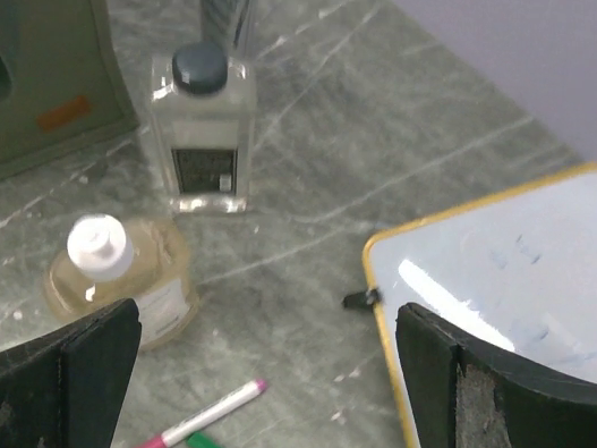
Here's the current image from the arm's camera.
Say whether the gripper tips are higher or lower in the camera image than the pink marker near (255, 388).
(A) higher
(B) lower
(A) higher

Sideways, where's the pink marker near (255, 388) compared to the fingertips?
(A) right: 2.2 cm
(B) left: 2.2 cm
(B) left: 2.2 cm

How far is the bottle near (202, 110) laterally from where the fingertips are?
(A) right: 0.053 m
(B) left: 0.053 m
(B) left: 0.053 m

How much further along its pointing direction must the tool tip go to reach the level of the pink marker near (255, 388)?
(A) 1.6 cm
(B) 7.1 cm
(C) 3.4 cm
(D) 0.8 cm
(B) 7.1 cm

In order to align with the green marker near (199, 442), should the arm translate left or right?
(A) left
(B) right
(A) left

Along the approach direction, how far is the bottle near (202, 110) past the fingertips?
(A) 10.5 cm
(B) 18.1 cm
(B) 18.1 cm

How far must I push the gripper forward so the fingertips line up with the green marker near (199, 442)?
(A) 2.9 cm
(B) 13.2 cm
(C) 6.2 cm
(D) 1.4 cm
(A) 2.9 cm

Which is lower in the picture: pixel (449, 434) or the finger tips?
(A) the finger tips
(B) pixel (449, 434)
(B) pixel (449, 434)

